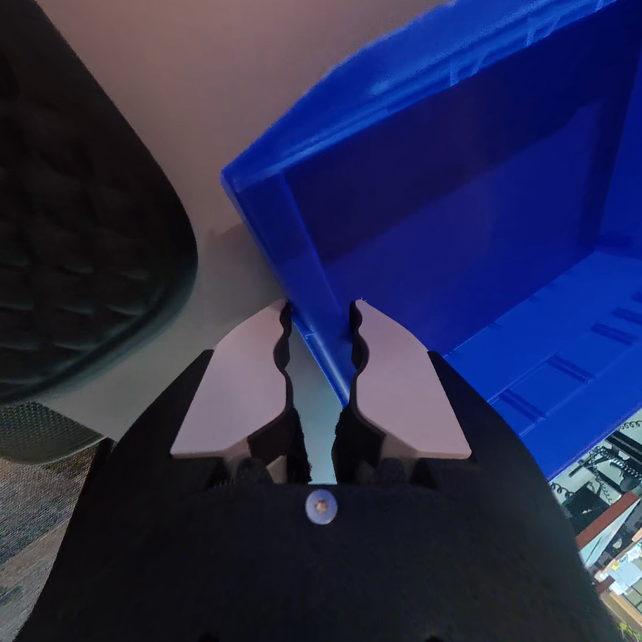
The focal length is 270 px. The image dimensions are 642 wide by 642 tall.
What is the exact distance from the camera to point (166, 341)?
0.450 feet

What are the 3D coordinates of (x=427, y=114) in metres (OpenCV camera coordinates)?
(0.054, -0.105, 0.138)

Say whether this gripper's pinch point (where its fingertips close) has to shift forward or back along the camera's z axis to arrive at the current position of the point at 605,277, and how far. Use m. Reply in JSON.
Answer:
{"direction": "forward", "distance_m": 0.090}

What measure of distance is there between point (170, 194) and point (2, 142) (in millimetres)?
42

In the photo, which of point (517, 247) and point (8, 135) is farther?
point (517, 247)

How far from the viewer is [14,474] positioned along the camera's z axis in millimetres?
825

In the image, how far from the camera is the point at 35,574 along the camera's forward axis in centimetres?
102.3

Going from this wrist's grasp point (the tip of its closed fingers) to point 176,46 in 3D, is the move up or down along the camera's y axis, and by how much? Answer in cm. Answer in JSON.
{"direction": "up", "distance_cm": 8.8}

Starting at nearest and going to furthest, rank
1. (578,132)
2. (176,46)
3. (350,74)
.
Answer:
1. (350,74)
2. (176,46)
3. (578,132)

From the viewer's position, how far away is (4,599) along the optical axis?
1.013m

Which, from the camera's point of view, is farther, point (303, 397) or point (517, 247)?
point (517, 247)

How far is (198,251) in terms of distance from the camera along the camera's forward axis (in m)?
0.126

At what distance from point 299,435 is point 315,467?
0.052m

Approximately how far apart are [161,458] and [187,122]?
0.118 m

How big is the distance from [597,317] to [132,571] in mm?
310

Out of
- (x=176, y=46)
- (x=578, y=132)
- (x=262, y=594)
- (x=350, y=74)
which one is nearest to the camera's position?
(x=262, y=594)

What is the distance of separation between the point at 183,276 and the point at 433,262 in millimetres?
156

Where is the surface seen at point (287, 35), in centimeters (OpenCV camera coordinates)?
(-1.3, -11.2, 10.5)

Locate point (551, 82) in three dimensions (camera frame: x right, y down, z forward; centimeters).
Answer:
(13.3, -13.8, 15.6)

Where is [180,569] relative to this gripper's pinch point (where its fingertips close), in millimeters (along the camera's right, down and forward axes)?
(-20, 47, -102)

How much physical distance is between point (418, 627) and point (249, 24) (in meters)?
0.170

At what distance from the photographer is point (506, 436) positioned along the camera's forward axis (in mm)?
67

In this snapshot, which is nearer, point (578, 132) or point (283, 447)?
point (283, 447)

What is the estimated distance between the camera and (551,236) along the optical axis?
22.2cm

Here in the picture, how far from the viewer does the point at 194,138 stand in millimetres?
108

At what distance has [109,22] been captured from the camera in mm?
87

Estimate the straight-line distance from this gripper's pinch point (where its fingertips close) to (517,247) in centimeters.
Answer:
17.9
